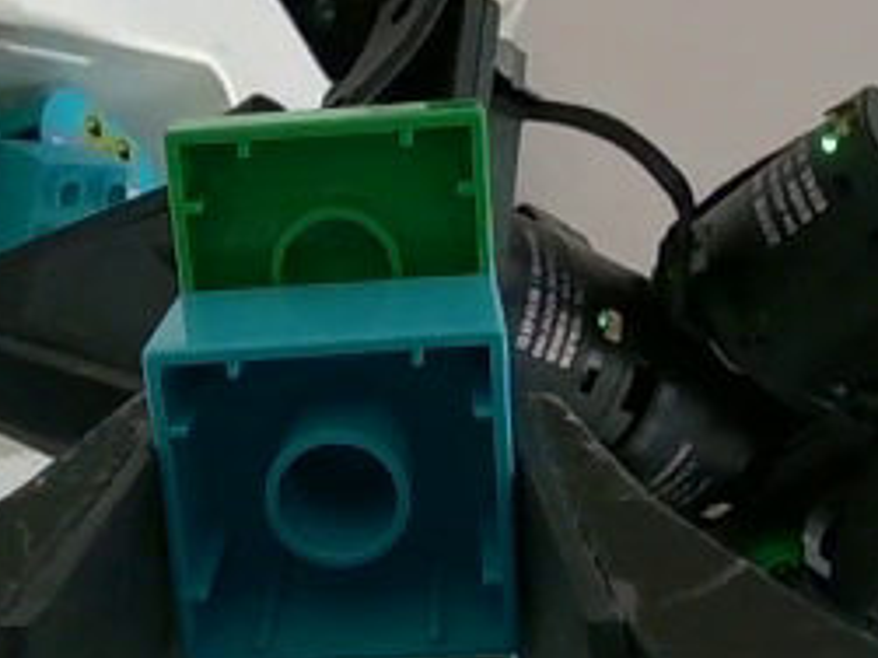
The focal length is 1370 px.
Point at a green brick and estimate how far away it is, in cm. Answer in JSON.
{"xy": [330, 194], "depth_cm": 13.9}
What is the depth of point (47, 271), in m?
0.23
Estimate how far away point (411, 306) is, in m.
0.13
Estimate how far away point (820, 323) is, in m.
0.29
